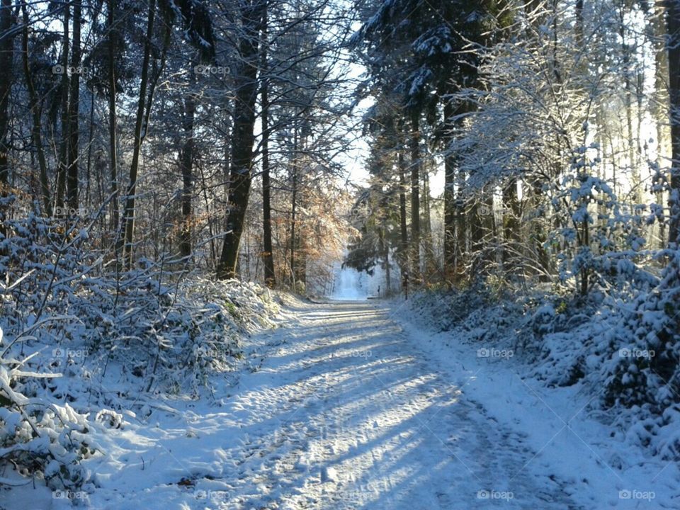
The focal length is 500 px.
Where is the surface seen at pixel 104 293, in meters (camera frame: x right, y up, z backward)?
(-3.13, -0.51, -6.58)

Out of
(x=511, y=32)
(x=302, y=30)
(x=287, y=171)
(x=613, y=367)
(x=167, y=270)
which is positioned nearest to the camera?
(x=613, y=367)

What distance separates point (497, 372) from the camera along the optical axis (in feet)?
26.4

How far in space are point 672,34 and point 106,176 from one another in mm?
17373

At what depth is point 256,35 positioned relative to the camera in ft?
39.9

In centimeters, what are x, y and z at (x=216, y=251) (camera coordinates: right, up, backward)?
(-425, 13, -1703)

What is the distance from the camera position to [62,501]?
12.0ft

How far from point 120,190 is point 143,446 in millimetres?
9787

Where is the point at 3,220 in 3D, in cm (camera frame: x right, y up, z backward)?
(-466, 48, -686)

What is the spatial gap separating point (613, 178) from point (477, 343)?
4.04 m

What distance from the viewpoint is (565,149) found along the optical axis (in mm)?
8828

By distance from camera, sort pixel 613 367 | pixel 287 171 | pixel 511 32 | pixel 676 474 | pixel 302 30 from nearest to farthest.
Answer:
1. pixel 676 474
2. pixel 613 367
3. pixel 511 32
4. pixel 302 30
5. pixel 287 171

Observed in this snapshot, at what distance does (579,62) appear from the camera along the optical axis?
8.96 metres

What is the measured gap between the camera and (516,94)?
9.46 metres

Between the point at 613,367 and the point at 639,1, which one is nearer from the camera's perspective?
the point at 613,367

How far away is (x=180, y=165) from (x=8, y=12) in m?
8.18

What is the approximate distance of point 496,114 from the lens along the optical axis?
360 inches

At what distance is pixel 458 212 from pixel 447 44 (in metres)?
4.76

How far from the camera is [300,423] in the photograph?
227 inches

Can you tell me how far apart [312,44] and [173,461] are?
36.6 feet

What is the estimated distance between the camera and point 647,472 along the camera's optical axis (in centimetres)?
432

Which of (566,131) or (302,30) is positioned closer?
(566,131)

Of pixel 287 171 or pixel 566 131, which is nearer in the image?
pixel 566 131
